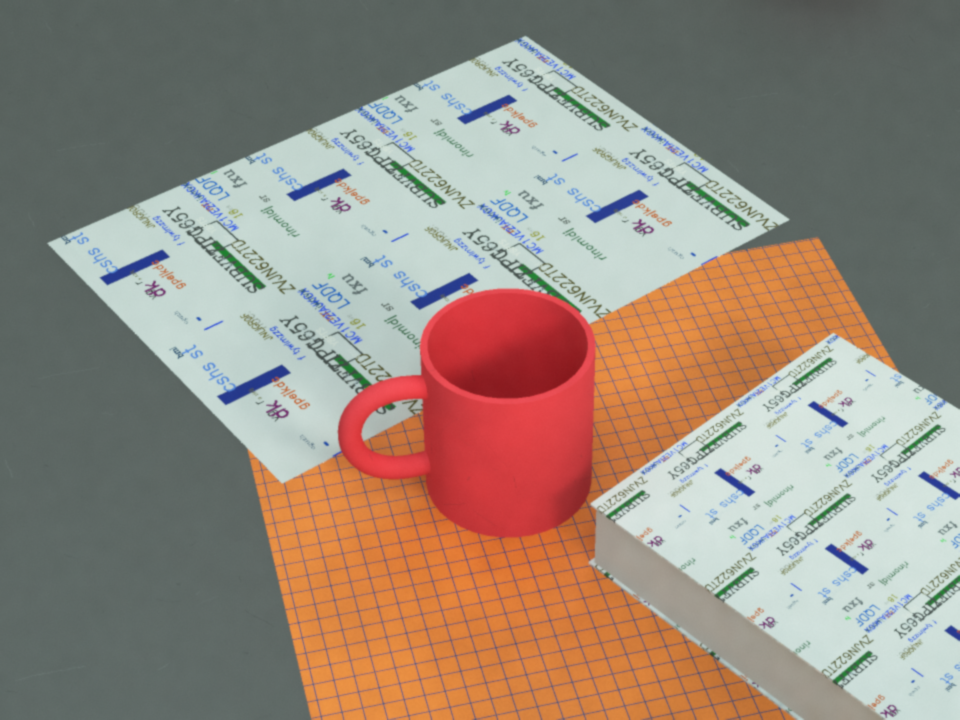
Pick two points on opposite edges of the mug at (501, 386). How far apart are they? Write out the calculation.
Physical span ≈ 10.1 cm
Edge pixels: (436, 506), (552, 296)
Apparent span = √((552 - 436)² + (506 - 296)²) = 240 px
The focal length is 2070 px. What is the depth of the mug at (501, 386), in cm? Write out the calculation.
Distance = focal length × physical span / apparent span = 2070 × 10.1 / 240 = 87.1 cm
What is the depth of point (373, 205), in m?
1.03
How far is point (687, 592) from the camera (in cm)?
80.7
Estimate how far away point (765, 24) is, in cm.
115.1
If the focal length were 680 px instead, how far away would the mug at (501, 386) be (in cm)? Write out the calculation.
Distance = focal length × physical span / apparent span = 680 × 10.1 / 240 = 28.6 cm
